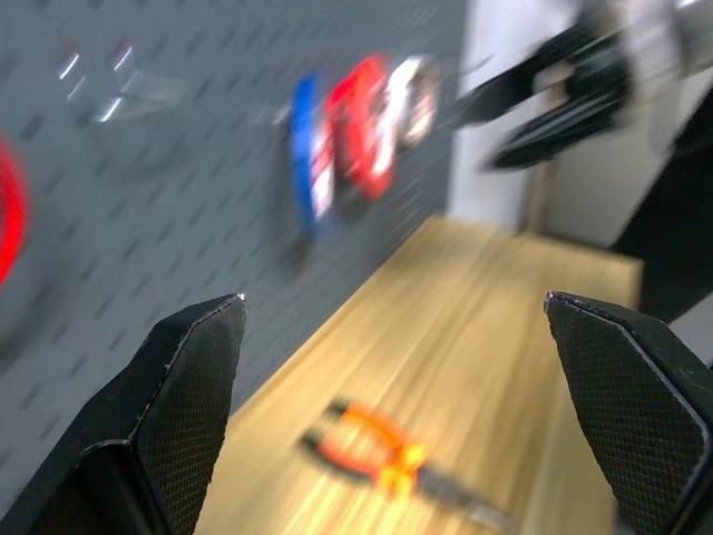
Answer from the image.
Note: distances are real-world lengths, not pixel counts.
The segment joining the point at x=77, y=322 and the point at x=430, y=420 has a length of 10.4 inches.
The range from the camera to the point at x=77, y=322 is 8.9 inches.
Measured from the camera, the point at x=298, y=271 is 15.3 inches away.
Seen from the camera, the point at x=252, y=479 lies at a depth of 12.6 inches.
The point at x=430, y=420 and the point at x=372, y=251 differ in depth, and the closer of them is the point at x=430, y=420.
The distance from the point at x=520, y=255 to the point at x=252, y=479 is 16.4 inches.
